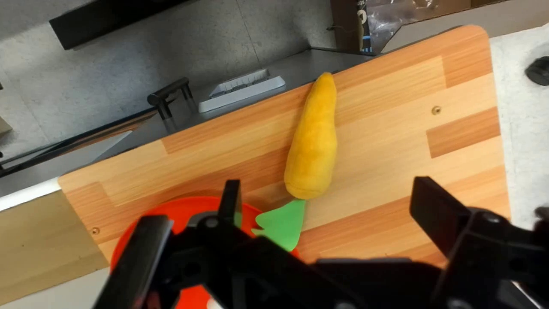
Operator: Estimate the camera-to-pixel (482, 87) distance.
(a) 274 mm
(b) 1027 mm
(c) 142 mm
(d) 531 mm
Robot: (a) 274 mm
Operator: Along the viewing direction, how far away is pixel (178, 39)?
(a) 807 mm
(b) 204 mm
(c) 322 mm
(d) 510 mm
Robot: (a) 807 mm
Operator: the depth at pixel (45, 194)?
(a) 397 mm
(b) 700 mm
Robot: (a) 397 mm
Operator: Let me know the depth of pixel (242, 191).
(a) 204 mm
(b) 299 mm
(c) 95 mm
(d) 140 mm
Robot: (b) 299 mm
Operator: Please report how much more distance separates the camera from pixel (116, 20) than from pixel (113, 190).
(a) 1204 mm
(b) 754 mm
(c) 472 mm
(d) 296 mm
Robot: (c) 472 mm
